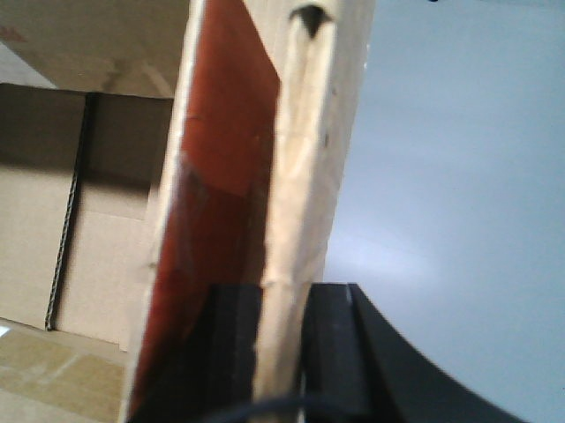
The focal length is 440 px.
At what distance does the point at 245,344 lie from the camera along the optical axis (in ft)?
0.271

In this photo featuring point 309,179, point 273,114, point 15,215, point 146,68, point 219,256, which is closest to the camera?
point 309,179

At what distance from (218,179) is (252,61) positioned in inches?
1.80

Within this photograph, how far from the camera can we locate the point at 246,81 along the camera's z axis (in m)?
0.147

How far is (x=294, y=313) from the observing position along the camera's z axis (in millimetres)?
90

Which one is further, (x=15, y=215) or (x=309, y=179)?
(x=15, y=215)

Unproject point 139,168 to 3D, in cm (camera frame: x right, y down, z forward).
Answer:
(-10.1, -2.0, 31.1)

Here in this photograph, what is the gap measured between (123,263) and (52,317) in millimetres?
62

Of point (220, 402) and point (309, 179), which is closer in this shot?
point (220, 402)

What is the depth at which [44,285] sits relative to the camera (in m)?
0.309

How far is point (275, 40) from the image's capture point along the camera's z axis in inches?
8.00

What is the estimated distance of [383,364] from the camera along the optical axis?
7.4 cm

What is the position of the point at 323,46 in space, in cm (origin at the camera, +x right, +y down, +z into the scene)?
(0.8, -3.1, 8.9)

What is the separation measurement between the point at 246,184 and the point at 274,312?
0.088 metres

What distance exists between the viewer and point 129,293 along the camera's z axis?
301mm

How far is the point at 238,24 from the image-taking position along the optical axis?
13.2 cm

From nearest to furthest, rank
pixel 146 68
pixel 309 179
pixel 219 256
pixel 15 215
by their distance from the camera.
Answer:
pixel 309 179
pixel 219 256
pixel 146 68
pixel 15 215

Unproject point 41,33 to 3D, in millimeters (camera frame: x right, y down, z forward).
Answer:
(-135, -92, 246)

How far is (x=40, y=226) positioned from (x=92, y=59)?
0.130 meters

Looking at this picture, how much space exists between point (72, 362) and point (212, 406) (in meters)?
0.219

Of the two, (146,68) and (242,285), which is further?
(146,68)

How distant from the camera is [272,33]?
20.6cm
